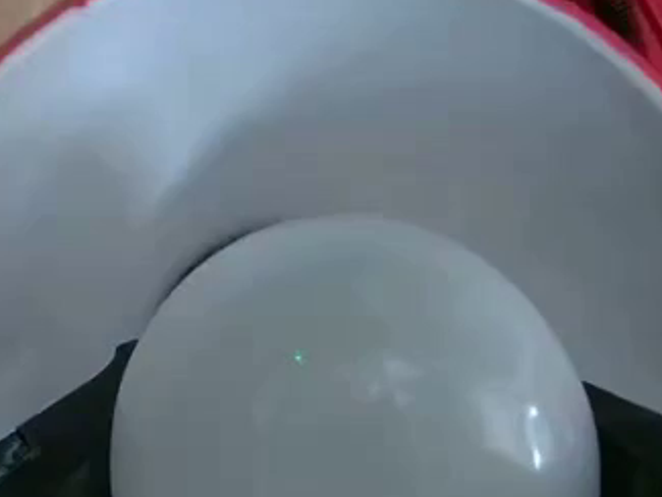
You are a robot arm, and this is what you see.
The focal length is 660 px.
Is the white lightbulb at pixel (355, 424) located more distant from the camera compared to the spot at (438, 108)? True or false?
False.
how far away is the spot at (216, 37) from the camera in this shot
Looks like 11 centimeters.
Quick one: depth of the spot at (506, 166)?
13 centimeters or so.
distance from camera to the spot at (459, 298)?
Around 7 centimeters.
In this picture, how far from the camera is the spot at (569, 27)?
12 centimeters.
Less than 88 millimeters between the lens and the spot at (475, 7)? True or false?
False.
